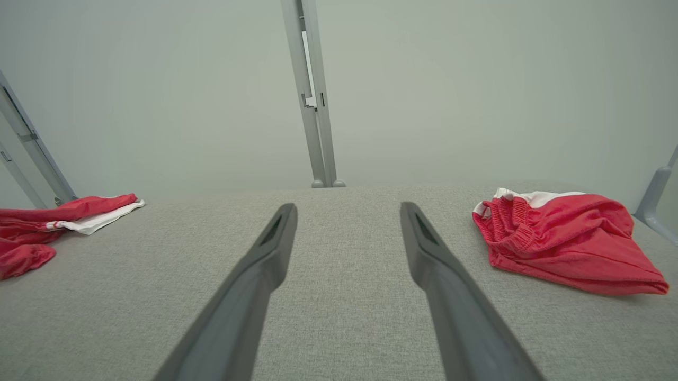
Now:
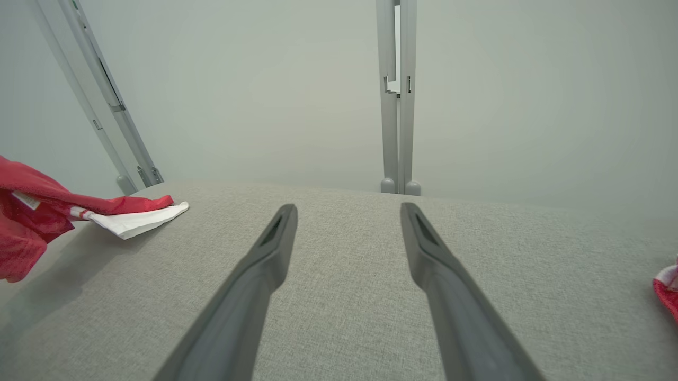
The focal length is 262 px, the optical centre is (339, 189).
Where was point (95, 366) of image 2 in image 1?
[72, 345]
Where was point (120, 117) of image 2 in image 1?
[31, 147]
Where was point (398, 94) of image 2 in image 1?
[315, 108]
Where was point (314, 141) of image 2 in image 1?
[247, 153]
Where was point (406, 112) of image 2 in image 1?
[324, 122]
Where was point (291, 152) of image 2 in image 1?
[225, 165]
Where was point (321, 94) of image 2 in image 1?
[249, 111]
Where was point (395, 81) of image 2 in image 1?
[312, 97]
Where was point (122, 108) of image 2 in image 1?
[33, 137]
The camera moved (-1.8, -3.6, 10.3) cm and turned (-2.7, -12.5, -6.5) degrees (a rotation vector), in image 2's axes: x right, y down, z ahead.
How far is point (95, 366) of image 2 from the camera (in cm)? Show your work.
Same point in image 1: (72, 345)
Lens distortion: too large to triangulate
Depth by eye ≈ 21.8 cm
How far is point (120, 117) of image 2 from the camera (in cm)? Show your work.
Same point in image 1: (31, 147)
Lens distortion: too large to triangulate
Depth by eye ≈ 98.2 cm
